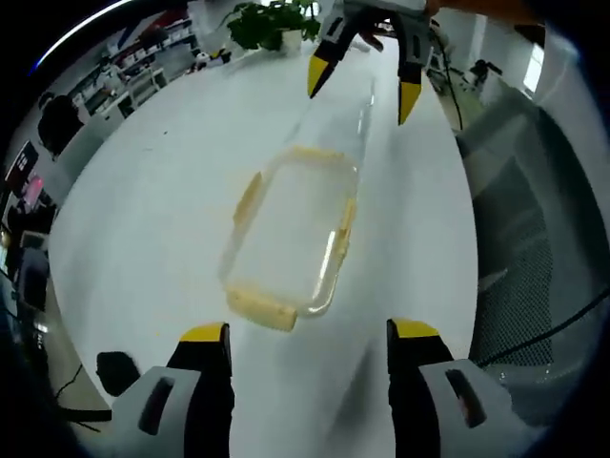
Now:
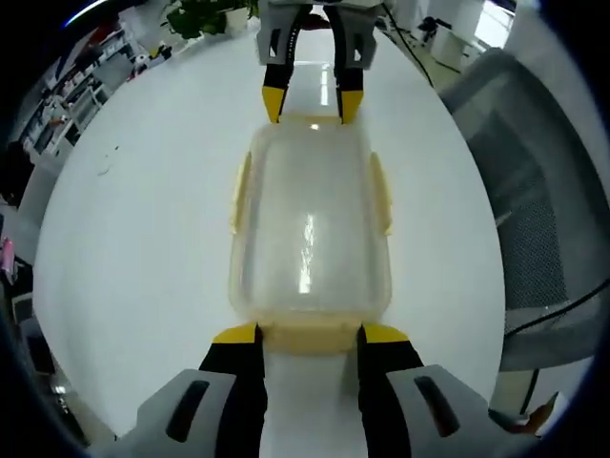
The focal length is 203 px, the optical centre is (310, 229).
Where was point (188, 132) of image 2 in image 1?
[225, 135]
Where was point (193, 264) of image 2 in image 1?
[200, 235]
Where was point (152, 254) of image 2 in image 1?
[172, 220]
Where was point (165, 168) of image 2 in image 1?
[200, 160]
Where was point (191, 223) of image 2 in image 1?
[207, 205]
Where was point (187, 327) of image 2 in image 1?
[178, 279]
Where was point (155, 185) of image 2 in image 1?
[189, 171]
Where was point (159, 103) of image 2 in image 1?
[208, 104]
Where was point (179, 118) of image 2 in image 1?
[221, 122]
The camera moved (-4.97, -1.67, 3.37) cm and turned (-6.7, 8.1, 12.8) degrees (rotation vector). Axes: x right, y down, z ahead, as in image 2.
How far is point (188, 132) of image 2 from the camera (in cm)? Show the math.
Same point in image 1: (225, 135)
Lens distortion: too large to triangulate
Depth by eye ≈ 21.5 cm
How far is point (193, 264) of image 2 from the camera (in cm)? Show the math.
Same point in image 1: (200, 235)
Lens distortion: too large to triangulate
Depth by eye ≈ 15.4 cm
